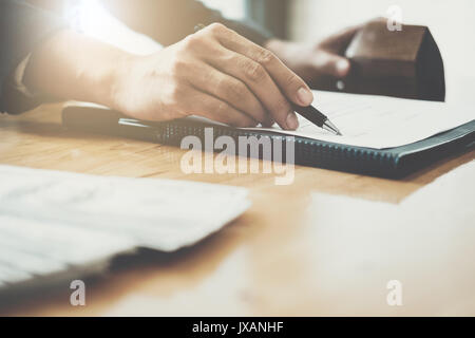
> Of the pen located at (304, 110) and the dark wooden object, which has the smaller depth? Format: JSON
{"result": "pen"}
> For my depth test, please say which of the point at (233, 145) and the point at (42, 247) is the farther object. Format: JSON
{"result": "point at (233, 145)"}
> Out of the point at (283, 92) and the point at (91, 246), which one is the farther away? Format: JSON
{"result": "point at (283, 92)"}
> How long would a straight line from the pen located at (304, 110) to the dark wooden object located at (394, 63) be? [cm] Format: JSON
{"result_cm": 25.0}
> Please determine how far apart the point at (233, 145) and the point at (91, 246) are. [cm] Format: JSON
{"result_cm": 21.1}
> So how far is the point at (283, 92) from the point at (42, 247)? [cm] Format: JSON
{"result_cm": 25.4}
